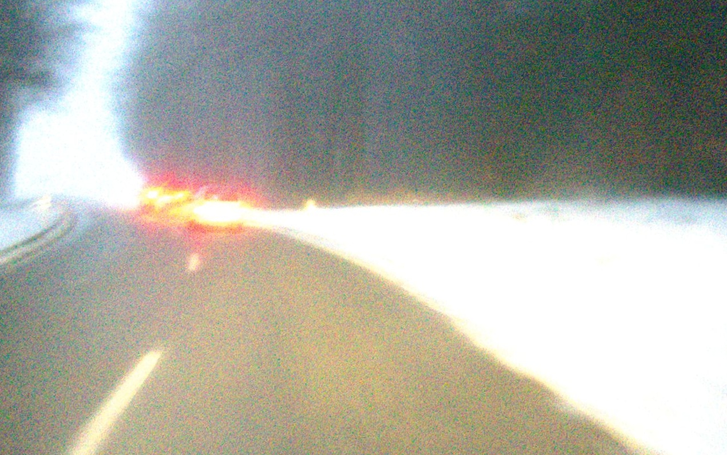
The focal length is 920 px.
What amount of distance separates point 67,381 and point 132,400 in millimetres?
668

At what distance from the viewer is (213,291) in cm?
1261

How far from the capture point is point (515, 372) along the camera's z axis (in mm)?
7483

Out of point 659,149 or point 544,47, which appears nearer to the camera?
point 659,149

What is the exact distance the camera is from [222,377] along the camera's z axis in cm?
705

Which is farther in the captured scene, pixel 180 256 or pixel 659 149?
pixel 180 256

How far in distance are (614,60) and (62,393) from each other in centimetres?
1454

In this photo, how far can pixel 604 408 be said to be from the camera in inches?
255

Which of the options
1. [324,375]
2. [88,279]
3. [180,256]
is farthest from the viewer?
[180,256]

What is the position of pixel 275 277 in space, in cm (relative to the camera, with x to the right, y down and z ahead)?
(-139, 75, 1459)

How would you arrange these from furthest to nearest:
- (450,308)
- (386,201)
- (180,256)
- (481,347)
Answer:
(386,201) → (180,256) → (450,308) → (481,347)

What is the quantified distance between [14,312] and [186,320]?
196 centimetres

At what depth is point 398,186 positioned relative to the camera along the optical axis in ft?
113

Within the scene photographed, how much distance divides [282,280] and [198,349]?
6039mm

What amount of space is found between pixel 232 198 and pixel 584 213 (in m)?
14.8

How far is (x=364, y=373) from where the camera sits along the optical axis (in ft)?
24.2

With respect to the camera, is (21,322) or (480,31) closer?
(21,322)

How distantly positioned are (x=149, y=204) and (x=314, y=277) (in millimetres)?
31592

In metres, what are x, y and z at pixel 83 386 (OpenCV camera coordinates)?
(-2.02, 1.10, 6.71)

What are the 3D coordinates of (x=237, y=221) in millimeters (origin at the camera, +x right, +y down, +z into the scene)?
(-4021, -187, 29482)

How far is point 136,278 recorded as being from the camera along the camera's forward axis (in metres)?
14.2

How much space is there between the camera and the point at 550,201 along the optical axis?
65.3ft

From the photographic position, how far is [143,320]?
998cm
